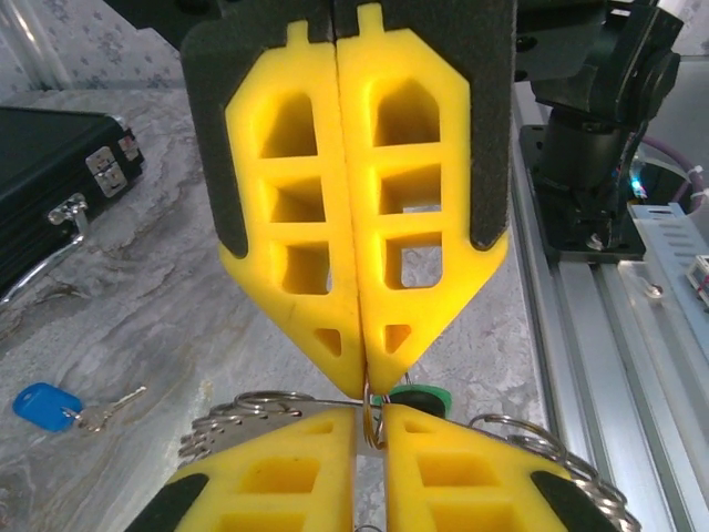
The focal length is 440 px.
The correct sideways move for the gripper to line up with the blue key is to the left.
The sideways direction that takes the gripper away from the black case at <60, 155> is right.
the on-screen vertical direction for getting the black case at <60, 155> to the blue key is down
